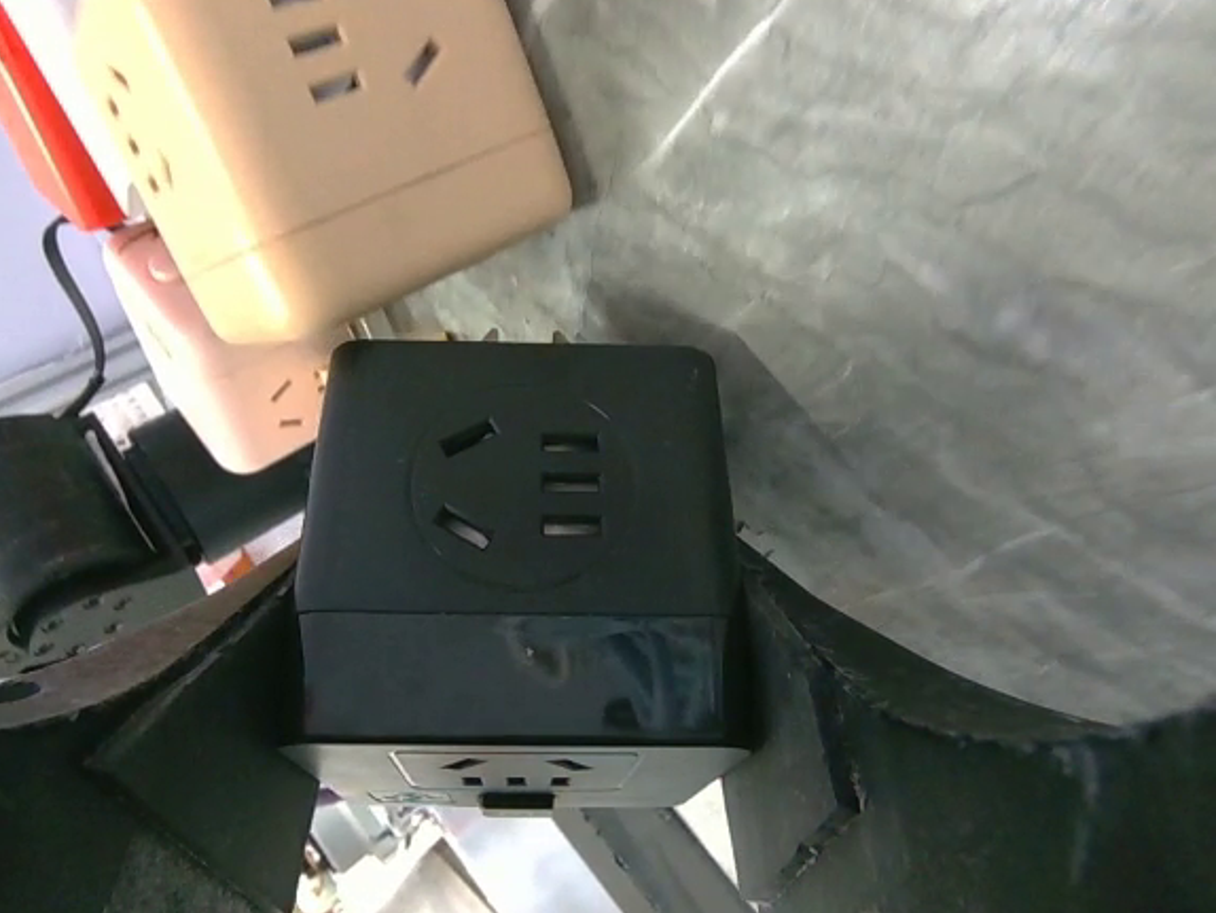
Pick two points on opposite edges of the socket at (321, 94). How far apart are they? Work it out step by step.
Physical size ≈ 6.6 cm
Opposite edges: (130, 166), (511, 23)
Size in the image = sqrt((511 - 130)^2 + (166 - 23)^2) = 407 px
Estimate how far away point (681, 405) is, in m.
0.119
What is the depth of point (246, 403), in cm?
22.9
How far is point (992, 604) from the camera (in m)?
0.117
